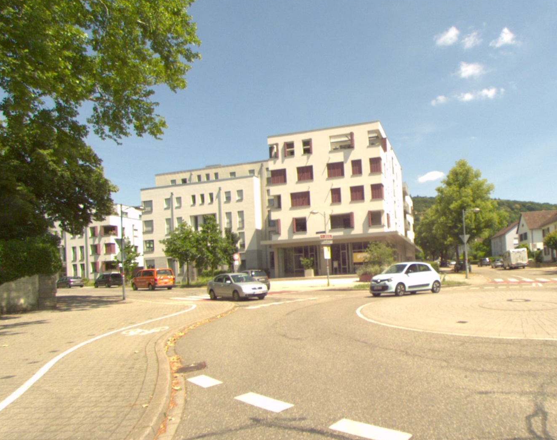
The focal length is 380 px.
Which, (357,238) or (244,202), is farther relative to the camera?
(244,202)

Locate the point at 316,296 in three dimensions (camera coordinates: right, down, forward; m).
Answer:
(2.28, 4.27, 21.29)

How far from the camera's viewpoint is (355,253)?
40.8 meters

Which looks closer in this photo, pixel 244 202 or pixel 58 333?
pixel 58 333

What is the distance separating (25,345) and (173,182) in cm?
5258

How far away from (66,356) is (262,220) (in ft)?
153

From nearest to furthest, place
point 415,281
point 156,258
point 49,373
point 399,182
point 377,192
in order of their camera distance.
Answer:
point 49,373, point 415,281, point 377,192, point 399,182, point 156,258

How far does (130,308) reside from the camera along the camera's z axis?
20.6 meters

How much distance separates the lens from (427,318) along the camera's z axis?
9702 millimetres

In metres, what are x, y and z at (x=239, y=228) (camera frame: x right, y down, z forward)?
(-4.49, 1.22, 54.81)

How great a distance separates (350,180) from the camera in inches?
1656

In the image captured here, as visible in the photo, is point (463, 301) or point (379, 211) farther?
point (379, 211)

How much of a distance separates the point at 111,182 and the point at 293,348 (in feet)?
78.5

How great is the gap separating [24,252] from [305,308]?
13.2 m

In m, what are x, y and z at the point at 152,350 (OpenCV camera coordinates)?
(-2.51, 2.76, 8.56)

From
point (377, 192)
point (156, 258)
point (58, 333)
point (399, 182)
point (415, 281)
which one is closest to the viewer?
point (58, 333)

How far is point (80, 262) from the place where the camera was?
70.5m

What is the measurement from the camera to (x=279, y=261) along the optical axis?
1759 inches

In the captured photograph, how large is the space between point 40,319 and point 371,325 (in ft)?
46.3

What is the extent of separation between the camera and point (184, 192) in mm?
59282

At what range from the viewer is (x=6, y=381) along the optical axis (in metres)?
6.96

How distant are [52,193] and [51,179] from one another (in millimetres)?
1401

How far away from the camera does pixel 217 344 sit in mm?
8936
